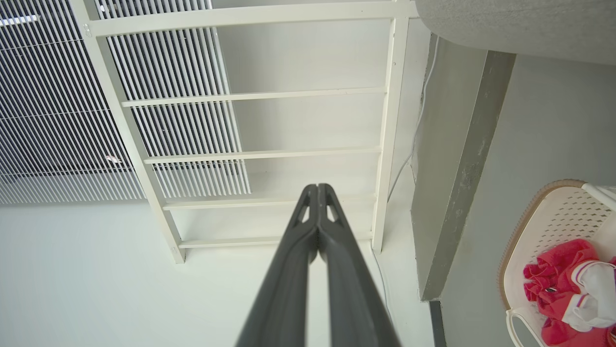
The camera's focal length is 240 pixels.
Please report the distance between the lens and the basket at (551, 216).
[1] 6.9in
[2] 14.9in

2

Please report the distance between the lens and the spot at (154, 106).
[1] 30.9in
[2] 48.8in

1

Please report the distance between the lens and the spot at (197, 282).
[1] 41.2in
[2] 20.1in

1

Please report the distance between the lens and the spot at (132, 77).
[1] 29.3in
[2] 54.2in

1

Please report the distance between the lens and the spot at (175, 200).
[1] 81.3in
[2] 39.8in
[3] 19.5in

2

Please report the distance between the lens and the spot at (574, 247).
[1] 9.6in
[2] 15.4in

2

